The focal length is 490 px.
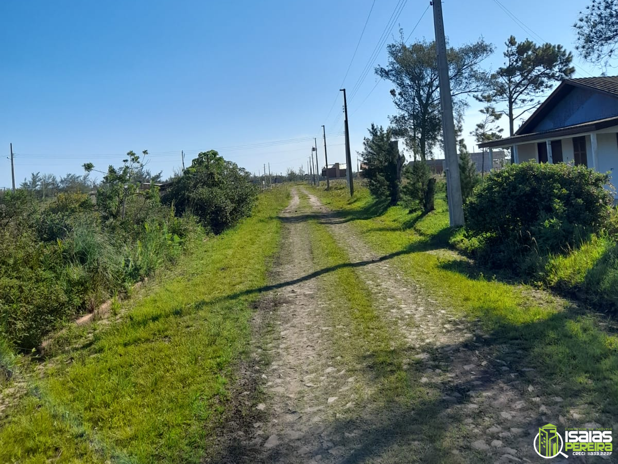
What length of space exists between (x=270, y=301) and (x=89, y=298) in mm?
2650

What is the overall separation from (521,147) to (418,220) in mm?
10331

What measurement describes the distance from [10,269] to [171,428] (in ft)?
12.7

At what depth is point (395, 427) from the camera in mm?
3486

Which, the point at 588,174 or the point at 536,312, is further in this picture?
the point at 588,174

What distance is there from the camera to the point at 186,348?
5.39 meters

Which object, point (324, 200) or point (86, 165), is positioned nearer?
point (86, 165)

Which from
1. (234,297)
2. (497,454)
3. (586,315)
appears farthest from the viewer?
(234,297)

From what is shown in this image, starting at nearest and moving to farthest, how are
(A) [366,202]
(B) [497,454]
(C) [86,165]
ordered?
(B) [497,454], (C) [86,165], (A) [366,202]

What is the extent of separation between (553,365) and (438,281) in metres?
3.57

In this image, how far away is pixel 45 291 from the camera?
6.09 metres

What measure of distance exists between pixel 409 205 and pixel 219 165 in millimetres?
7805

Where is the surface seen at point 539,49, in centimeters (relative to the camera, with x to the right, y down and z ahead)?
(1608, -1274, 3388)

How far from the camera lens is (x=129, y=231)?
11.2m

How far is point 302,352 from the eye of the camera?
5160 millimetres

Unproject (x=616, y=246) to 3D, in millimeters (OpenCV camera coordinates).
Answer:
(4564, 210, 7199)

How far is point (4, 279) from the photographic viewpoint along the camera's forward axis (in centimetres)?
584

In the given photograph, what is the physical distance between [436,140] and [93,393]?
31.6 m

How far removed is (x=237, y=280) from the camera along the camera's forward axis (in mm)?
8859

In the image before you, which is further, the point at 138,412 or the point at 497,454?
the point at 138,412

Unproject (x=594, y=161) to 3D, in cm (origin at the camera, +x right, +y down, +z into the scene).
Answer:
(914, -227, 1556)

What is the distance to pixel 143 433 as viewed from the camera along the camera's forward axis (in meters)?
3.64

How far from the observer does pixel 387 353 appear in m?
4.89
